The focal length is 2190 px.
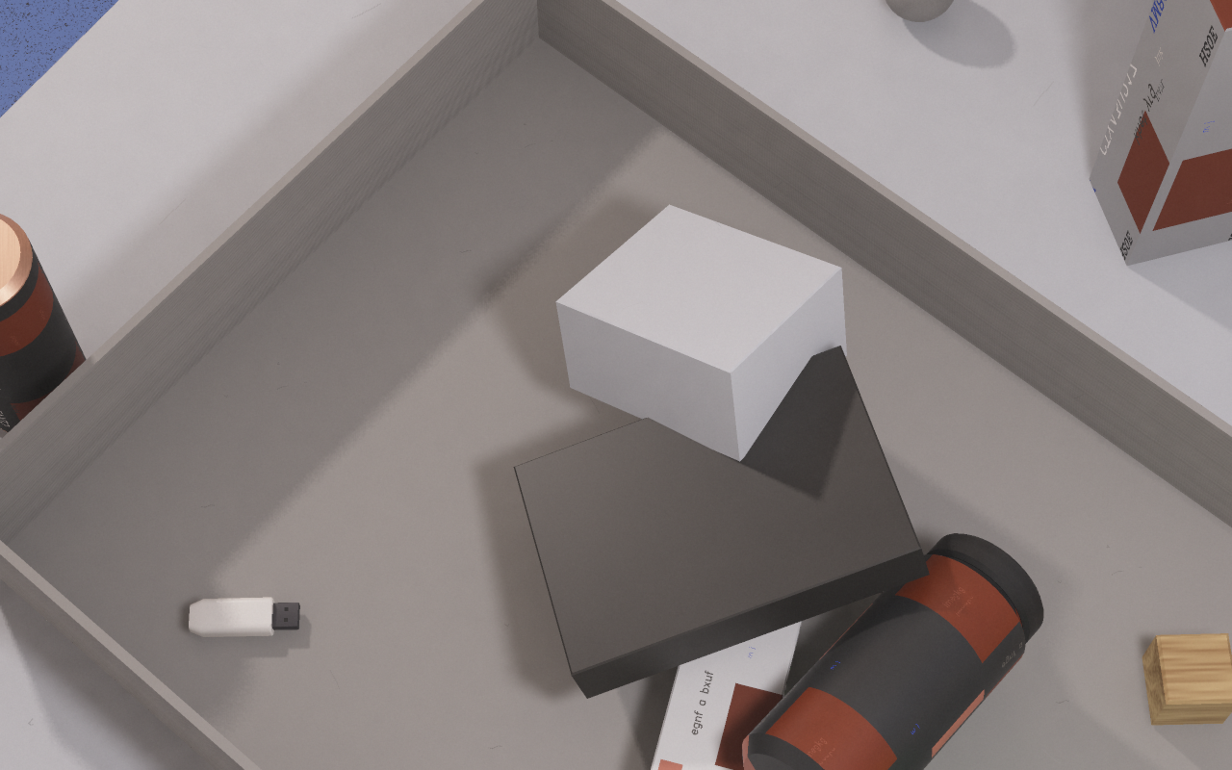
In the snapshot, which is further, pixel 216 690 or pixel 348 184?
pixel 348 184

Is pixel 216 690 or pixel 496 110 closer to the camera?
pixel 216 690

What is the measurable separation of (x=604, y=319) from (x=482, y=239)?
156mm

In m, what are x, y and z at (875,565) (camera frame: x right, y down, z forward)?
(0.110, 0.077, 0.930)

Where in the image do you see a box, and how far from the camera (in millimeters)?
[700,327], 963 millimeters

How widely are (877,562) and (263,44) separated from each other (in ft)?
1.511

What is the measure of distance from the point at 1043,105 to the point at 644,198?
0.716 ft

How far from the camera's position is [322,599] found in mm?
1024

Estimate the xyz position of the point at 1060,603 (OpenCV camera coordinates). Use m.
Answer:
(0.208, 0.102, 1.022)

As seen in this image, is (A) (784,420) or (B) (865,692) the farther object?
(A) (784,420)

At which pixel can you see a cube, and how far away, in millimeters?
[1189, 679], 972 millimeters

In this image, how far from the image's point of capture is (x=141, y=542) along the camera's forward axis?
1.037m

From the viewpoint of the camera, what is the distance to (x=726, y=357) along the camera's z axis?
3.101 feet

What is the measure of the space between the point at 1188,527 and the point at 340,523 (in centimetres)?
40.3

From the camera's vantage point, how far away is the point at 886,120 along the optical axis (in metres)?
1.146

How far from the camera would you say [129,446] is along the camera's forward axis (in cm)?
105.9

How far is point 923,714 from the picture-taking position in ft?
3.001

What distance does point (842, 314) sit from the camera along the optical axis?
39.41 inches

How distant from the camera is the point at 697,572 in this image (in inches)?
37.38
